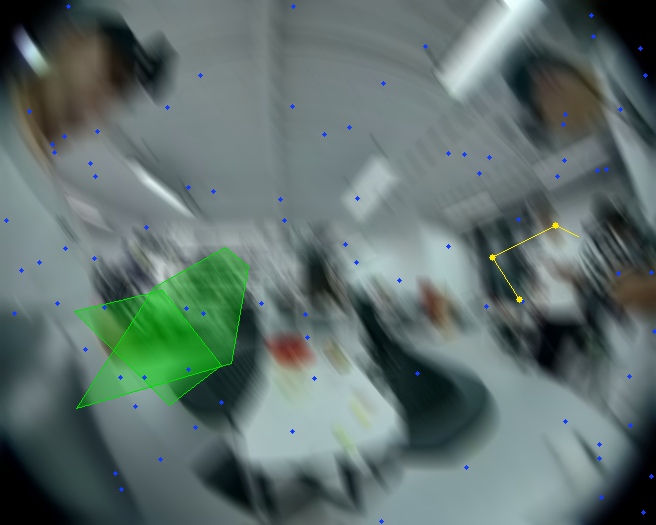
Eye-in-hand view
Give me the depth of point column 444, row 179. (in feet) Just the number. 7.7
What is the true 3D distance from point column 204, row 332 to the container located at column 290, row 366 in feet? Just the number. 1.6
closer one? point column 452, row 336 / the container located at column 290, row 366 container located at column 290, row 366
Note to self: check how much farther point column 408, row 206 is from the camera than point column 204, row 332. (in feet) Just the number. 10.7
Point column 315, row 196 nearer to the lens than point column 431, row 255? yes
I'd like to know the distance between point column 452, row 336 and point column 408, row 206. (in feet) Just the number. 9.8
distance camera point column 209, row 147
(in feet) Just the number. 4.8
